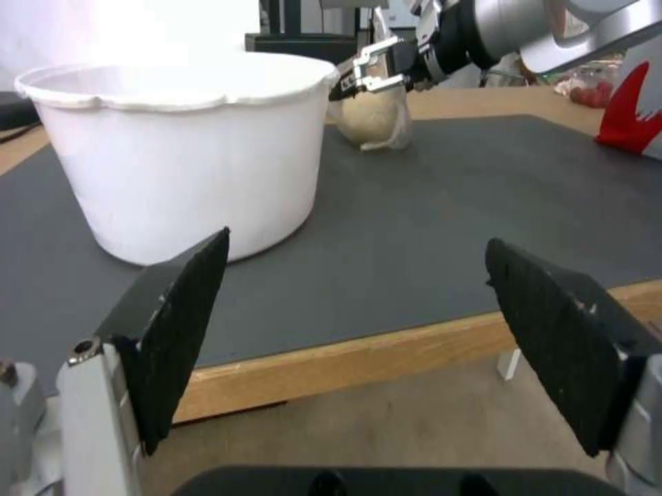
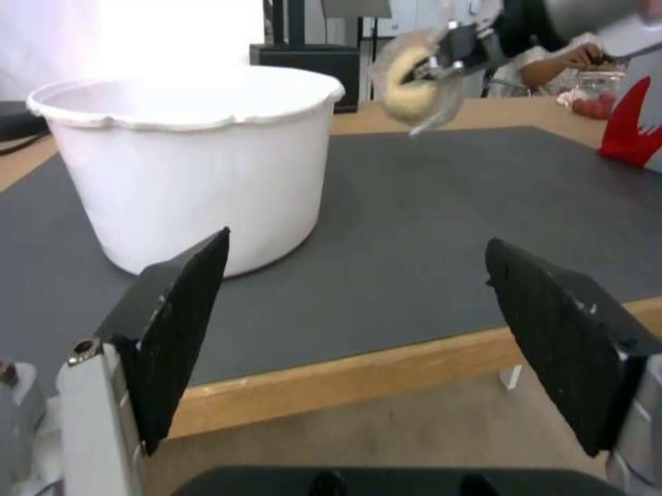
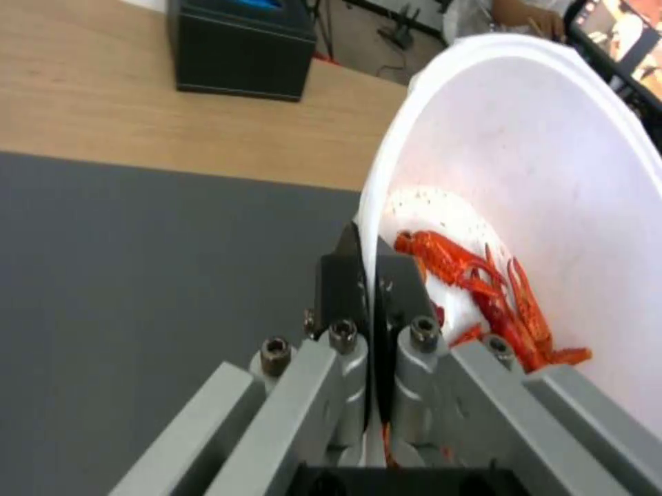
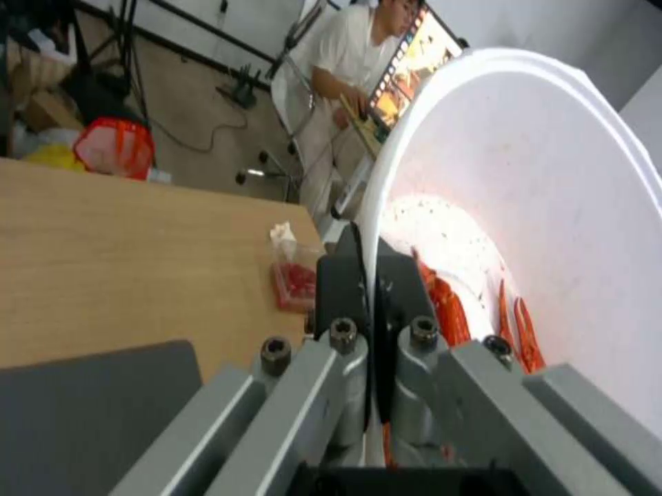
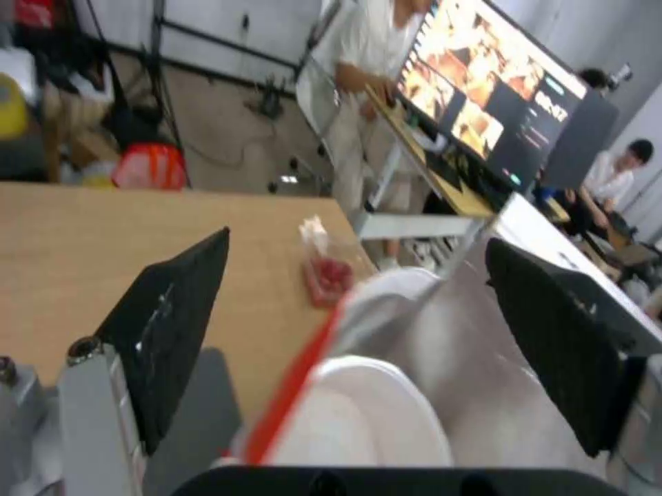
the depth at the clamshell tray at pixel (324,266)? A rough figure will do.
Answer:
0.64 m.
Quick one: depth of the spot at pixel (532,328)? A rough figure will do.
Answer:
The camera is 0.10 m from the spot at pixel (532,328).
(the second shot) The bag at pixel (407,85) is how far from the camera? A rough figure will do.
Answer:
Roughly 0.42 m from the viewpoint.
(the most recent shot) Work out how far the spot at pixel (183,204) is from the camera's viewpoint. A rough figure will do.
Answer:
0.62 m or so.
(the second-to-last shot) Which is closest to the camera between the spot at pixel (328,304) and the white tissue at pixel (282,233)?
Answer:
That would be the spot at pixel (328,304).
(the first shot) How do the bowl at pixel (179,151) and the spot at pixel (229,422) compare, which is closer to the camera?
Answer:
That would be the bowl at pixel (179,151).
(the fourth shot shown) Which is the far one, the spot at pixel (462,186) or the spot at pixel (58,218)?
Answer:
the spot at pixel (58,218)
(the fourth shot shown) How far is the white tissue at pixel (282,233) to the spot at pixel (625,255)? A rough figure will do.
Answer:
Approximately 0.65 m.
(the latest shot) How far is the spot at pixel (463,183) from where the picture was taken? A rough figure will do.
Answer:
Somewhere near 1.36 m.
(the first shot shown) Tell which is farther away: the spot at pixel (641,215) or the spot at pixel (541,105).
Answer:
I think the spot at pixel (541,105).
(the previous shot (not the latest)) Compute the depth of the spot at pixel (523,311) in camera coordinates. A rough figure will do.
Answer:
Looks like 0.22 m.
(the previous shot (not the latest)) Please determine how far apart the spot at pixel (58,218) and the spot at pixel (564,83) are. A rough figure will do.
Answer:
roughly 0.62 m
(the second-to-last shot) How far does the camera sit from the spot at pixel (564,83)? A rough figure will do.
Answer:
Around 0.17 m.
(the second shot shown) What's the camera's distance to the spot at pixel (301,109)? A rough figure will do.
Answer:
Looks like 0.23 m.
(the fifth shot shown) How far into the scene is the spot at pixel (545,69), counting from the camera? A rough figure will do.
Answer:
1.20 m, roughly.
